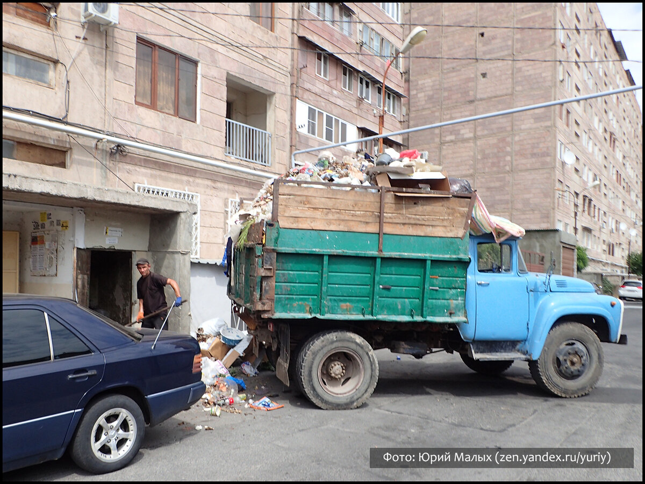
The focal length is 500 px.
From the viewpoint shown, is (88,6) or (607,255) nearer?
(88,6)

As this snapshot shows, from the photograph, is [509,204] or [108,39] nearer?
[108,39]

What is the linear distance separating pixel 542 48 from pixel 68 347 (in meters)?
30.6

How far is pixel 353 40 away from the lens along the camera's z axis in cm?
2091

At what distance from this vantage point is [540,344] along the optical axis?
6.63 m

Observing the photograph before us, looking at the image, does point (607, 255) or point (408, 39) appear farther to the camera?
point (607, 255)

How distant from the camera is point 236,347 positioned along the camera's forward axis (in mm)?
7961

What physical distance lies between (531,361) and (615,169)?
152 feet

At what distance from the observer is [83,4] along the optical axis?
32.5ft

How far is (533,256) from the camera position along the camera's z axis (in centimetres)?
2036

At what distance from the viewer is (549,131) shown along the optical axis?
27.8 meters

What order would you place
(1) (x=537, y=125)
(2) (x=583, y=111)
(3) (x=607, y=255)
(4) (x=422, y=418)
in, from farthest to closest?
(3) (x=607, y=255), (2) (x=583, y=111), (1) (x=537, y=125), (4) (x=422, y=418)

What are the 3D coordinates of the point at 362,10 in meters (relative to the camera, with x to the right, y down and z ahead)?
(1.69, -9.90, 21.38)

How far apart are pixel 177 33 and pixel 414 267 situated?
903 cm

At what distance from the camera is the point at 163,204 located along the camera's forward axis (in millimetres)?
9188

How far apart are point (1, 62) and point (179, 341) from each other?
193 inches

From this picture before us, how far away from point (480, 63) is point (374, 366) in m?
28.7

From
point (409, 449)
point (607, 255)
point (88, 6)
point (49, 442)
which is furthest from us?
point (607, 255)

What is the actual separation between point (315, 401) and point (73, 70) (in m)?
8.02

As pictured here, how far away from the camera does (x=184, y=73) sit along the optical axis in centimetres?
1223

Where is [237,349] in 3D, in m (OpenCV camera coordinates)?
(-1.34, 1.70, 7.88)

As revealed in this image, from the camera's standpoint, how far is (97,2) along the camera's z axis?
32.0 feet

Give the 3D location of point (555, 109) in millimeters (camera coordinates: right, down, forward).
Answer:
(12908, -7340, 27672)
